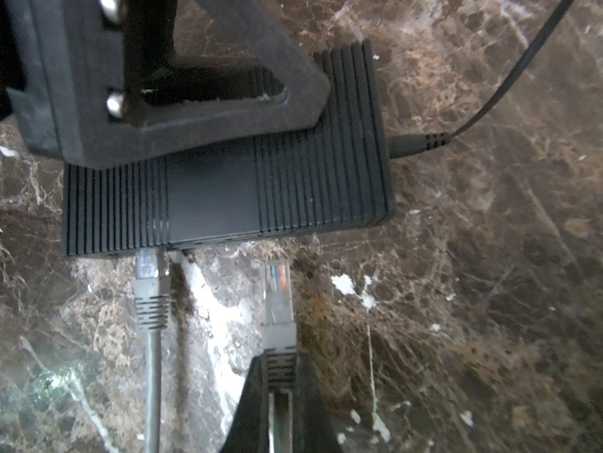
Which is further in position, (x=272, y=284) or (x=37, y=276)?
(x=37, y=276)

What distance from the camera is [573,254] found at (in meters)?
0.112

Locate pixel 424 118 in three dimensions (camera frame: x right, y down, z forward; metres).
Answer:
(0.057, -0.047, 0.123)

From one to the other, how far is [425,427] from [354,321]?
0.046 m

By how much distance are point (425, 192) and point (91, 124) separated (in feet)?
0.413

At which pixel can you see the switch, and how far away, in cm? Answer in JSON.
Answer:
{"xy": [225, 196], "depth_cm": 9.9}

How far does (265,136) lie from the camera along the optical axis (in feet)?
0.331

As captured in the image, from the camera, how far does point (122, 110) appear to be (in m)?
0.068

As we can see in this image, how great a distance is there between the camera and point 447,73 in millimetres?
125

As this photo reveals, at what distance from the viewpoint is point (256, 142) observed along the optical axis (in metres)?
0.101

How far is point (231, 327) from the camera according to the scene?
0.119m

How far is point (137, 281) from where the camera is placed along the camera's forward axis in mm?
107

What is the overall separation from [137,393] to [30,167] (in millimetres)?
140

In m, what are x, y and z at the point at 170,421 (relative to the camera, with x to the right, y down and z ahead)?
(-0.063, 0.087, 0.117)

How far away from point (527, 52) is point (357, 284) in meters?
0.123

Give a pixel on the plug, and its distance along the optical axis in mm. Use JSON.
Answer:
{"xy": [277, 298], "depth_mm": 97}

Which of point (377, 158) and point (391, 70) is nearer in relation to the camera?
point (377, 158)

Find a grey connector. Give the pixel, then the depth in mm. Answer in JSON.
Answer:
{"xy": [151, 290], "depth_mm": 106}

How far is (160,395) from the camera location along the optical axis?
10.7 cm
